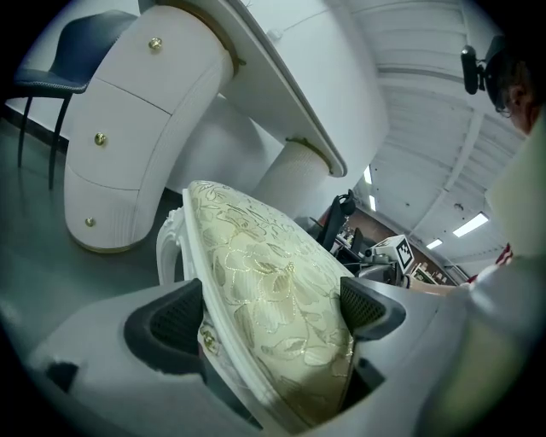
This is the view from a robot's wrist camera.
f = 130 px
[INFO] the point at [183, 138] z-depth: 33.2 centimetres
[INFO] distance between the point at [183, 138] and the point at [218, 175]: 47.7 centimetres
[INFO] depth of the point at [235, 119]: 65.5 centimetres
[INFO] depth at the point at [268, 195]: 62.1 centimetres
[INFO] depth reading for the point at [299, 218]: 146.5 centimetres
